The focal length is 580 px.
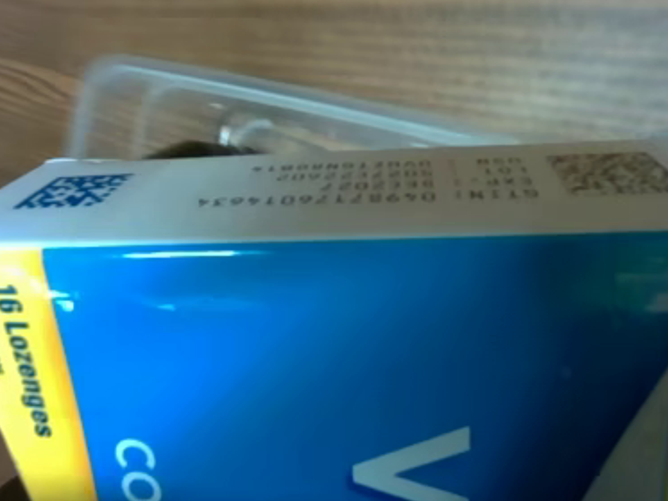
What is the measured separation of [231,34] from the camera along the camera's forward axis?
327mm

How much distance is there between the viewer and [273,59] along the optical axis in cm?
32.0

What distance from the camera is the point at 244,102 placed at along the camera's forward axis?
0.329 meters

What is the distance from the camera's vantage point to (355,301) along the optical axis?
0.049m

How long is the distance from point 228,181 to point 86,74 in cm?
35.4

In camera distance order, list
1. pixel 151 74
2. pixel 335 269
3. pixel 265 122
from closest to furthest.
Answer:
pixel 335 269, pixel 265 122, pixel 151 74

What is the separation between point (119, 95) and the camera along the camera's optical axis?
0.359m

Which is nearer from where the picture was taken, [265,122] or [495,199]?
[495,199]

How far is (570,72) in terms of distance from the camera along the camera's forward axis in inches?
10.48

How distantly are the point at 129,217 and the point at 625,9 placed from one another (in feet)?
0.901

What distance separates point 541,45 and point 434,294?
261 millimetres

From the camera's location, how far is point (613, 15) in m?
0.256

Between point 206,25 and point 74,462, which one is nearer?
point 74,462

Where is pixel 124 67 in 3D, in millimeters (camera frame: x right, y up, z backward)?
(-127, 112, -355)

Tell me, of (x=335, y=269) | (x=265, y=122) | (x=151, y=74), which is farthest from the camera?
(x=151, y=74)

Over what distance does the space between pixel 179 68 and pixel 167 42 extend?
0.059ft

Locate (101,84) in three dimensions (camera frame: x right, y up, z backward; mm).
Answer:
(-144, 103, -363)

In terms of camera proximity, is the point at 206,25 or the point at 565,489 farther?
the point at 206,25

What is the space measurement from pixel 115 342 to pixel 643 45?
0.908 ft

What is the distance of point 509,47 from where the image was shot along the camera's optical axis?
27.5cm

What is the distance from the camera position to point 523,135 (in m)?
0.278

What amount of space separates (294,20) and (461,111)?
10.5 centimetres

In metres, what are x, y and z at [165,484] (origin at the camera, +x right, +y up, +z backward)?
(-0.017, -0.023, -0.060)
